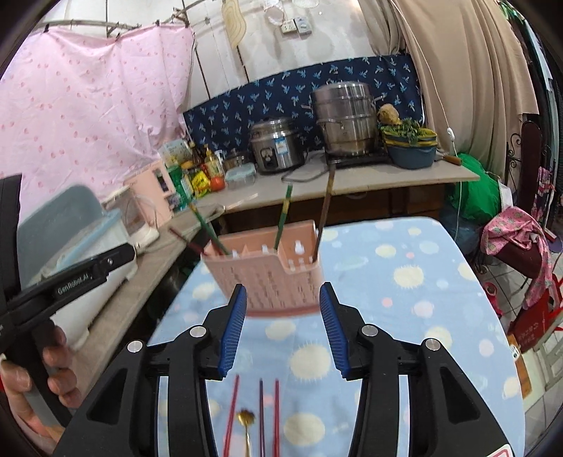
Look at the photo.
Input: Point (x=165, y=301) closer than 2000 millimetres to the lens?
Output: Yes
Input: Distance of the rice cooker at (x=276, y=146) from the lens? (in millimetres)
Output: 959 millimetres
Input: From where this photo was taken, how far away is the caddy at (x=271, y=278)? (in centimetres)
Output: 33.2 centimetres
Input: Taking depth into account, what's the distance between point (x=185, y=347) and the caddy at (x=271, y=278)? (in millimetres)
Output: 267 millimetres
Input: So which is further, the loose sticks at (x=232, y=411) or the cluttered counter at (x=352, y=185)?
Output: The cluttered counter
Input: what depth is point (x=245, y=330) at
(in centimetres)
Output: 37.2 centimetres
